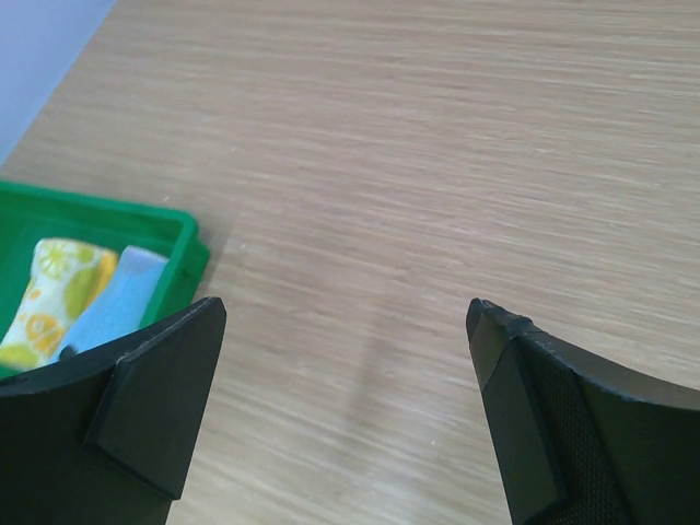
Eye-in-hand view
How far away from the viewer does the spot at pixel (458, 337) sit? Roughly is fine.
~36 centimeters

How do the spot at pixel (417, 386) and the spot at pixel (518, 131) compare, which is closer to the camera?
The spot at pixel (417, 386)

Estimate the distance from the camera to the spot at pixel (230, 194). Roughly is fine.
~47 centimeters

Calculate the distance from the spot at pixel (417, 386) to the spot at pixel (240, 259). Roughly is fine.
~21 centimeters

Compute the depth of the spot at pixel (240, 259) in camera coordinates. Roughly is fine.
~44 centimeters

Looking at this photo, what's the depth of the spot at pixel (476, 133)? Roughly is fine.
~44 centimeters

